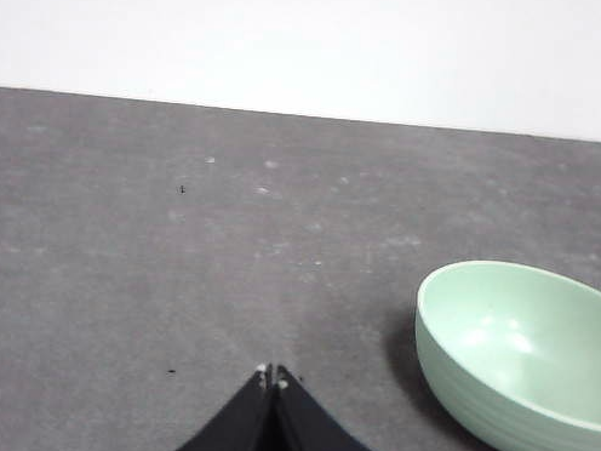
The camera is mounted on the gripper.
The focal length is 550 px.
What left-right shift would put the TCP in line with the pale green bowl at pixel (533, 358) in millimeters?
Right: 164 mm
Forward gap along the approach axis between gripper tips and the pale green bowl at pixel (533, 358) in millimeters?
~191 mm
